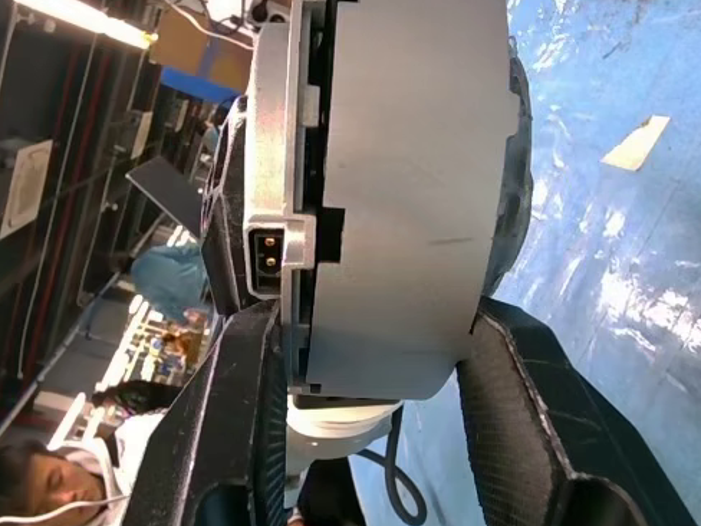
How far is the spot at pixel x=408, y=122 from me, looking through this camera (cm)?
Along the camera's viewing axis, the spot at pixel x=408, y=122 is 7.8 cm out.
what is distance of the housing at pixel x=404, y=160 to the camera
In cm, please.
The housing at pixel x=404, y=160 has a depth from the camera of 7.8 cm.
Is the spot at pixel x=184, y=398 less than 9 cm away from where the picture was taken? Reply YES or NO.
YES.
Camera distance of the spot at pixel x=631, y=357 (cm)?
The distance between the lens and the spot at pixel x=631, y=357 is 21.2 cm.
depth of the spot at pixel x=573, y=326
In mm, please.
The camera is separated from the spot at pixel x=573, y=326 by 247 mm.
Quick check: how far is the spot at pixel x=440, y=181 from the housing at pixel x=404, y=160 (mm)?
The 3D distance between the spot at pixel x=440, y=181 and the housing at pixel x=404, y=160 comes to 6 mm.
